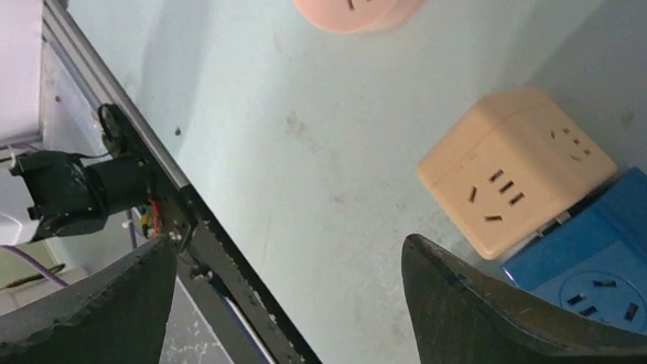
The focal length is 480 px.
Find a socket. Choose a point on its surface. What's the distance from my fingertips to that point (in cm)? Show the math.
Where the fingertips would meet: at (287, 243), depth: about 14.9 cm
Socket: at (514, 166), depth: about 19.7 cm
Ahead = object depth - fingertip depth = 19.7 - 14.9 = 4.8 cm
Right of the fingertips: about 9.5 cm
Down from the fingertips: about -2.6 cm
Total distance = sqrt(ahead^2 + right^2 + down^2) = sqrt(4.8^2 + 9.5^2 + (-2.6)^2) = 11.0 cm
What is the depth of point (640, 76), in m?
0.21
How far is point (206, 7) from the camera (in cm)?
41.3
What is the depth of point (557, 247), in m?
0.20
